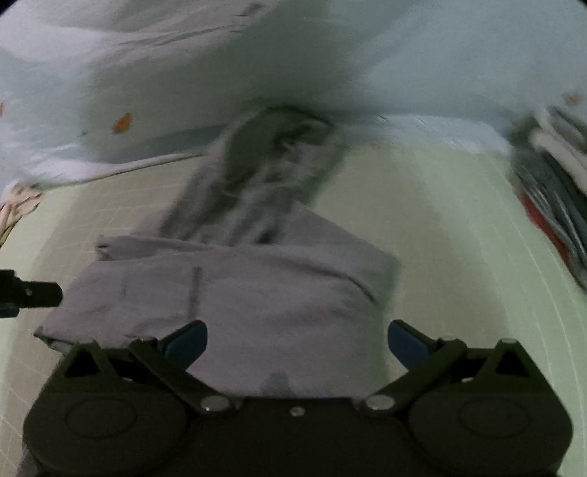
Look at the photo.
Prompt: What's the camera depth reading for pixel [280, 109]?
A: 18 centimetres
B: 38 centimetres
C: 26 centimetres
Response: B

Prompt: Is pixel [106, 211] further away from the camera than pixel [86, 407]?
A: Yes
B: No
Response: A

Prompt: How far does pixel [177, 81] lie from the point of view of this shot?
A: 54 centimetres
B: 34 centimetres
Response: B

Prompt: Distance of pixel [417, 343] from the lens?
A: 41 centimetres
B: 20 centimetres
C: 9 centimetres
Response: C

